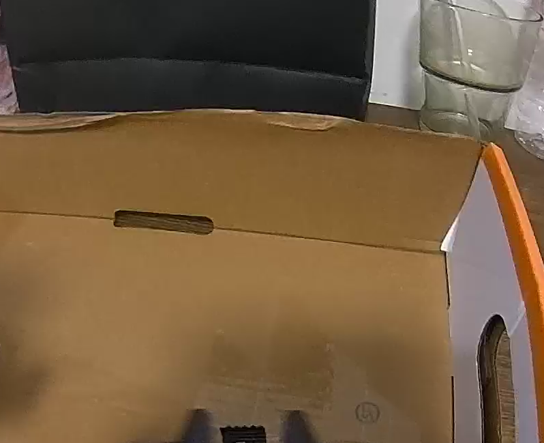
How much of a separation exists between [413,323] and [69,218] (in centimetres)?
20.3

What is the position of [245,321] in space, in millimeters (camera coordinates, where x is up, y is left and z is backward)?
(-46, 12, -228)

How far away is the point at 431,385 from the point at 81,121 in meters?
0.211

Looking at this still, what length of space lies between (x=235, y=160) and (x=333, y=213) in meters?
0.055

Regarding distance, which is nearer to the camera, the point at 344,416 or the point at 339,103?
the point at 344,416

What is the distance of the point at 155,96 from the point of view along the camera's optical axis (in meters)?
0.330

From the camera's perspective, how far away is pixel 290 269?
0.828 feet

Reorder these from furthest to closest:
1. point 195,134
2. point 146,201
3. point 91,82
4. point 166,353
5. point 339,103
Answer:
point 91,82 > point 339,103 > point 146,201 > point 195,134 > point 166,353

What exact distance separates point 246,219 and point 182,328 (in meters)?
0.071

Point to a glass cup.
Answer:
[471, 48]

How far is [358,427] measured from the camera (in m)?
0.186

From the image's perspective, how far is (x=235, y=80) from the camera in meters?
0.311

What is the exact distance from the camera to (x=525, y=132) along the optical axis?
0.354 meters

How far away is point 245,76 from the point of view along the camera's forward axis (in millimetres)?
308

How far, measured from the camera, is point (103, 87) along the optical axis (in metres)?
0.333

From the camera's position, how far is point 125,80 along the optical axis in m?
0.327

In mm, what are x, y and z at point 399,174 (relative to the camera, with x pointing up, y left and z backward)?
(23, -60, -234)

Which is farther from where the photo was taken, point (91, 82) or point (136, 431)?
point (91, 82)
